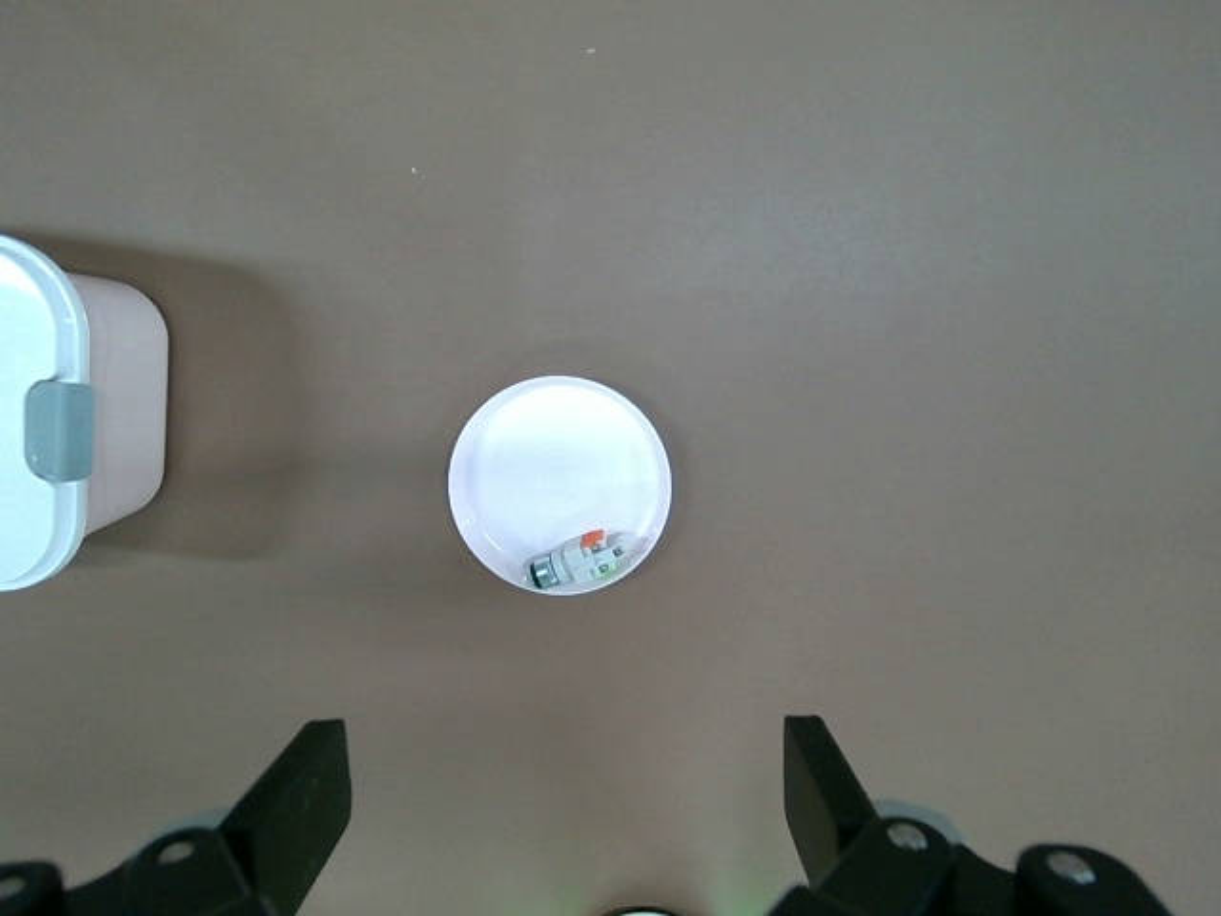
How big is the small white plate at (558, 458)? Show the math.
True size: about 18.3 cm
Opposite edges: (449, 485), (670, 485)
Size in pixels = 670 - 449 = 221 px
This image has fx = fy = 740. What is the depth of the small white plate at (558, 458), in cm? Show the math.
Distance from the camera = focal length * true size / size in pixels = 740 * 18.3 / 221 = 61.3 cm
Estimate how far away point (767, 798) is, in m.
0.673
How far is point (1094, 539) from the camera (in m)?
0.625
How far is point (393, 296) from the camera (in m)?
0.607
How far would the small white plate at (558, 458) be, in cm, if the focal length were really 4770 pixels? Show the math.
Distance from the camera = focal length * true size / size in pixels = 4770 * 18.3 / 221 = 395.0 cm
